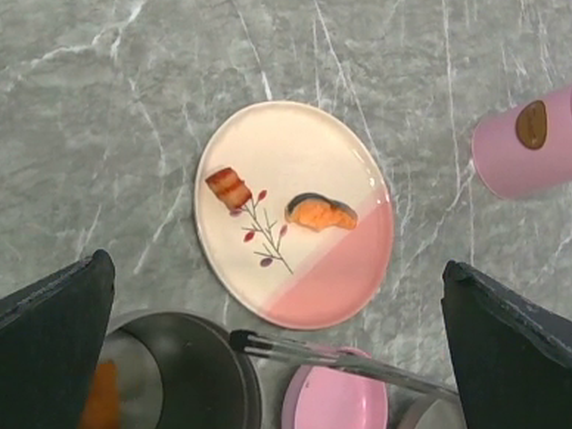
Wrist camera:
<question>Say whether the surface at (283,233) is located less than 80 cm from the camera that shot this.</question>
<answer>Yes</answer>
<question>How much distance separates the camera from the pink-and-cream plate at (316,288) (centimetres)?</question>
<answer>Approx. 51.7 cm</answer>
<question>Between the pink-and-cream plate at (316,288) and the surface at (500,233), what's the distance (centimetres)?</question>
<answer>Approx. 28.8 cm</answer>
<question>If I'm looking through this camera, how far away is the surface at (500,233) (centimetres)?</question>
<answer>Approx. 68.5 cm</answer>
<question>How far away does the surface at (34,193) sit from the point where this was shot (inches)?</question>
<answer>Approx. 16.3 in</answer>
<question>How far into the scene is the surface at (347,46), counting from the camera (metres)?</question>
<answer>Approx. 0.616 m</answer>
